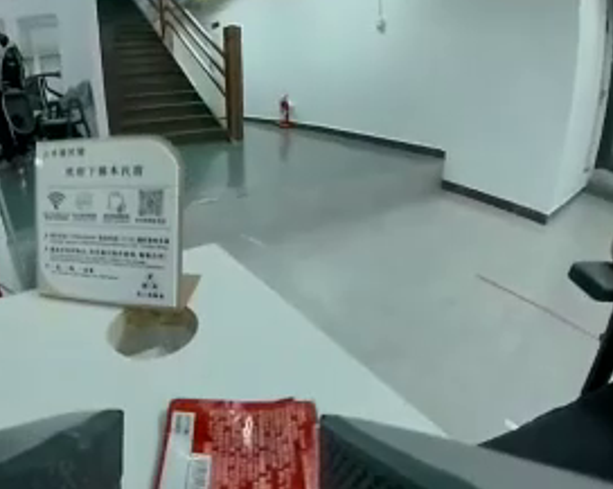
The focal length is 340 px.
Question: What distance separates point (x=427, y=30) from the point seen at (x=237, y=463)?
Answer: approximately 3835 mm

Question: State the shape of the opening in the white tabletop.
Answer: Round

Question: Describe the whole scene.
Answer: A white table with a printed sign and a red packet on it stands in an indoor space with a shiny grey floor. Behind it are white walls, a staircase with a wooden railing, and some dark chairs or equipment at the left. Dark gripper fingers show at the bottom edge.

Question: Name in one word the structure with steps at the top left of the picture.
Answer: Staircase

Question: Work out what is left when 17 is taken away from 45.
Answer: 28

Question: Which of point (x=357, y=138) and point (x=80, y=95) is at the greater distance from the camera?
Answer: point (x=357, y=138)

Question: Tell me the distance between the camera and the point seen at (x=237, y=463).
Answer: approximately 123 mm

